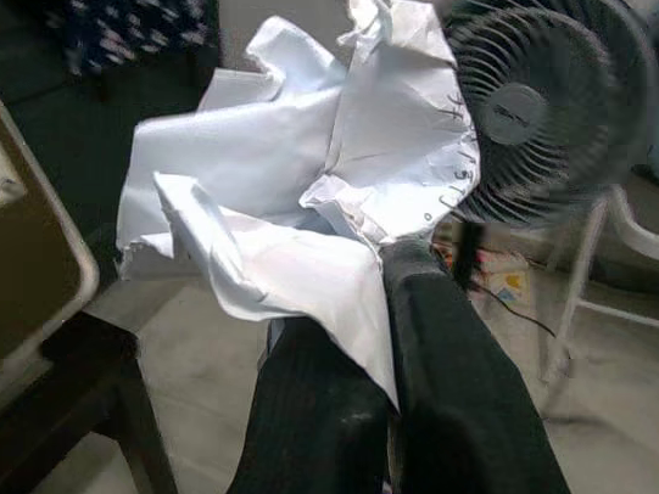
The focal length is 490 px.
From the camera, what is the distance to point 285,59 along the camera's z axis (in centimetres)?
10.9

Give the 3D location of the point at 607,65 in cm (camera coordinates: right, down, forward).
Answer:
(26.3, -17.3, 46.5)

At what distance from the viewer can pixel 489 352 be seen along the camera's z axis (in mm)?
62

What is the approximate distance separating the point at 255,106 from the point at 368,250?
0.038 m

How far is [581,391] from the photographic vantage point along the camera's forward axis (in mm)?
1006

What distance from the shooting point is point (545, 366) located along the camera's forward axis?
105.1cm

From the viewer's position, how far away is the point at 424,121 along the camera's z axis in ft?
0.331

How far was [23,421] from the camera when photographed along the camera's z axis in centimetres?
47.9

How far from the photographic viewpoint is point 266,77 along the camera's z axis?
0.363ft

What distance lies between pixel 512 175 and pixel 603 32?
6.13 inches

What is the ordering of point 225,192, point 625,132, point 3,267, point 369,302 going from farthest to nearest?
1. point 625,132
2. point 3,267
3. point 225,192
4. point 369,302

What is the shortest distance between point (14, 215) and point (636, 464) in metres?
1.025

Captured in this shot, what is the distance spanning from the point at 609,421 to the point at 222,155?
1.079 metres

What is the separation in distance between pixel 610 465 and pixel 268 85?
102.2cm

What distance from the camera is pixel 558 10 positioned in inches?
18.03

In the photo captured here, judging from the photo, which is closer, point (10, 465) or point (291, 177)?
point (291, 177)

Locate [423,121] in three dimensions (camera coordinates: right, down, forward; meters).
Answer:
(0.019, -0.026, 0.101)

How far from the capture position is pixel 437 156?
0.103 m

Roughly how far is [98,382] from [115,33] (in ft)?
2.407

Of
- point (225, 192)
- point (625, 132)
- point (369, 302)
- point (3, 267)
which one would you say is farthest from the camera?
point (625, 132)

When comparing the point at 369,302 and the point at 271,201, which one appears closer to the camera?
the point at 369,302

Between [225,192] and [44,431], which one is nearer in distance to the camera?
[225,192]

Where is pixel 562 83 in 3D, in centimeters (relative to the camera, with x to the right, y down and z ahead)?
(22.8, -16.1, 48.2)
